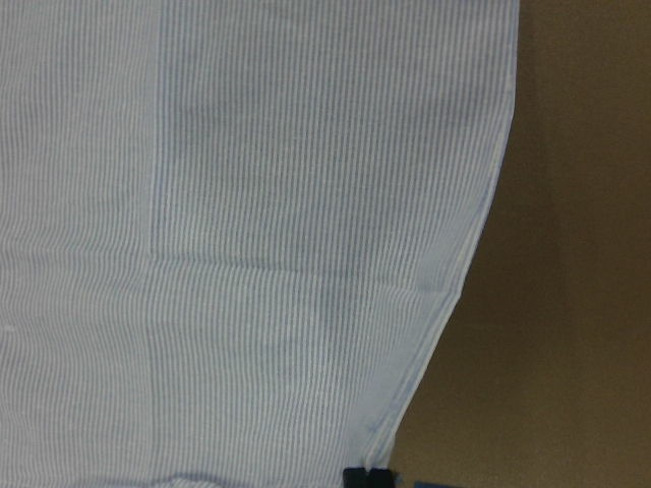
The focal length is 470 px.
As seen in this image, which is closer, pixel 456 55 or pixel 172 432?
pixel 456 55

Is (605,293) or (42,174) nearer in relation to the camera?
(605,293)

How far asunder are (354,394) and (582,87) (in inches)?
6.33

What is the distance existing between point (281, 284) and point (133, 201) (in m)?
0.08

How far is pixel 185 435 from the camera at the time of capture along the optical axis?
227mm

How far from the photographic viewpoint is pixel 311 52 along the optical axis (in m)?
0.20

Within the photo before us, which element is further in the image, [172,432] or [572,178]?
[172,432]

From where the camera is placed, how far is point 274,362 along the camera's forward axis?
0.21 meters

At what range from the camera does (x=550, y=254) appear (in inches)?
7.75

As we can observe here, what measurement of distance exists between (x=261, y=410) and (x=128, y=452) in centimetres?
7.4

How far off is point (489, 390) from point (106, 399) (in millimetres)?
182

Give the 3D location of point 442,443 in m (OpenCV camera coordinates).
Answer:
(0.052, 0.090, 0.210)

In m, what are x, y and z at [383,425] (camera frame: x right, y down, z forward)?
(0.022, 0.072, 0.184)

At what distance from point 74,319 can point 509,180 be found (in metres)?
0.21

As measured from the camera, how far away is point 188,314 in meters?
0.22

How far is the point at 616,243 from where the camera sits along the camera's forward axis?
7.58 inches

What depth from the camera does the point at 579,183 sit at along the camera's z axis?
193 millimetres

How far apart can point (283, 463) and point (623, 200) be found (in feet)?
0.61

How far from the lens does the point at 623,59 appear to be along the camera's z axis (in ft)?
0.61

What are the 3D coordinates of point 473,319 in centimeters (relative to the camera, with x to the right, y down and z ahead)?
(6.4, 3.4, 20.4)

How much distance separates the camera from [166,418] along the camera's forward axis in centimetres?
22.6
